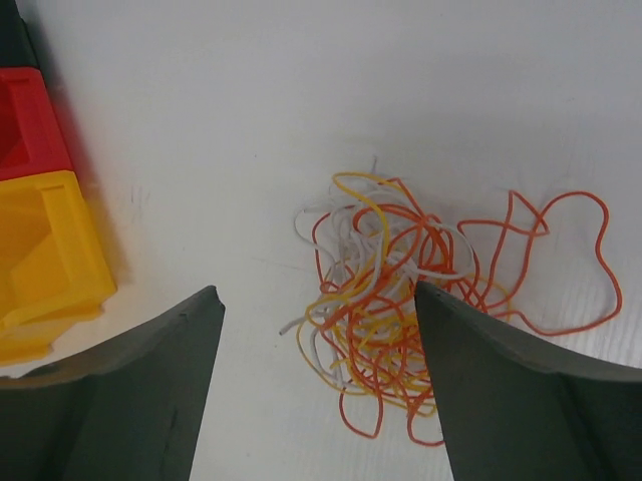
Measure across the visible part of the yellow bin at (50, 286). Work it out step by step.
Actual size ~ 15.0 cm
Edge pixels: (57, 172), (57, 336)
Size in the image = 336 - 172 = 164 px
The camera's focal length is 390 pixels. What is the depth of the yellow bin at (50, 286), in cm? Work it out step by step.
Depth = focal length * actual size / size in the image = 390 * 15.0 / 164 = 35.7 cm
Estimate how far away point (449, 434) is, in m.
0.113
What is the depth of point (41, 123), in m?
0.357
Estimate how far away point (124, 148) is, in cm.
36.0
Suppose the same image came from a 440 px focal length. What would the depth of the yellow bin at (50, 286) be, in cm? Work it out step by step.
Depth = focal length * actual size / size in the image = 440 * 15.0 / 164 = 40.2 cm
